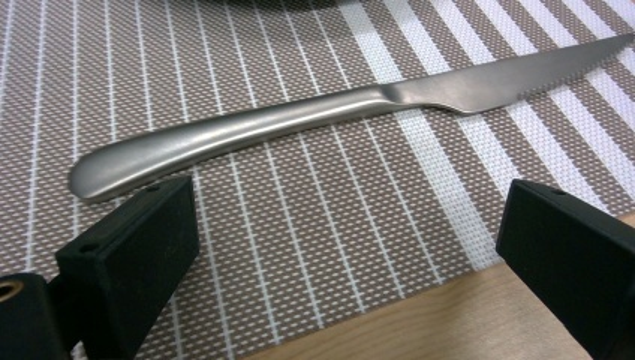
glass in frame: No
the striped placemat @ x=300, y=225 depth from viewpoint: 0.10 m
pixel of the steel table knife: x=300, y=122
